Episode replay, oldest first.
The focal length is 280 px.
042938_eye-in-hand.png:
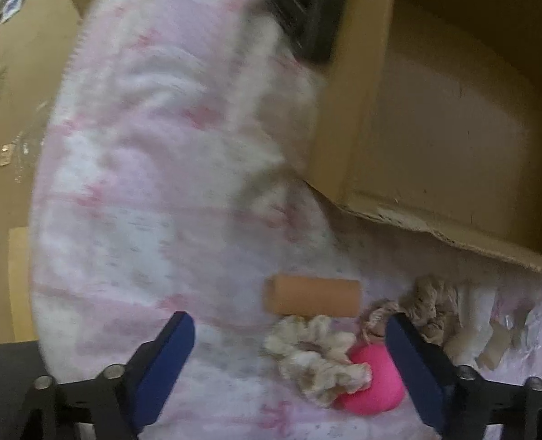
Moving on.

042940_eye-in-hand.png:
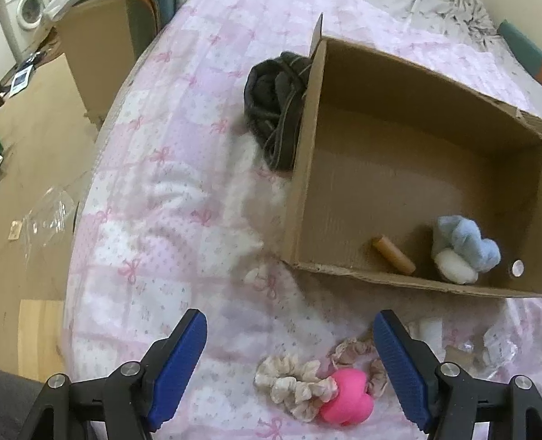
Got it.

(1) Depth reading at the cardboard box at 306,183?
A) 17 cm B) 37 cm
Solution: A
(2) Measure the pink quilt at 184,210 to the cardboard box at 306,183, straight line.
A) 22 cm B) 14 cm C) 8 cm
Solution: B
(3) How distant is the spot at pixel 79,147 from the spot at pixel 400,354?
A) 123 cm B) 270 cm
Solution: A
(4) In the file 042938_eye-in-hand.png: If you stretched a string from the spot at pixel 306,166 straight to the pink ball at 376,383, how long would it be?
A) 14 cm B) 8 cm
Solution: A
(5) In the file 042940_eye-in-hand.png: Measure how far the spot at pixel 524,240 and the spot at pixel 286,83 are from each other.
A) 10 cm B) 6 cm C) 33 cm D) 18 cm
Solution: C
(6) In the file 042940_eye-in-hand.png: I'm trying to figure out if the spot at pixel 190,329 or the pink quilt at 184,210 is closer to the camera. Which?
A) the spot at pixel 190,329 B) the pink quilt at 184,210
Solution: A
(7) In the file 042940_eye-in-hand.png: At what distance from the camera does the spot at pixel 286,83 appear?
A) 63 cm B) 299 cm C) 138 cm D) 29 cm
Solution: D
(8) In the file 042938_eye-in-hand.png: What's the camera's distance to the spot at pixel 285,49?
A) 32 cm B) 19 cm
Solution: B
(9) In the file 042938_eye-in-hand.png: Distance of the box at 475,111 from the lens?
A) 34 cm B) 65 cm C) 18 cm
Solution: C
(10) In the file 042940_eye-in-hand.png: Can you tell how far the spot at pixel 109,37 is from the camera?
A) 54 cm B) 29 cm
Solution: A
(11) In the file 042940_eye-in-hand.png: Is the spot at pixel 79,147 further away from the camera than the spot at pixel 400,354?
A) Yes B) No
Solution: A
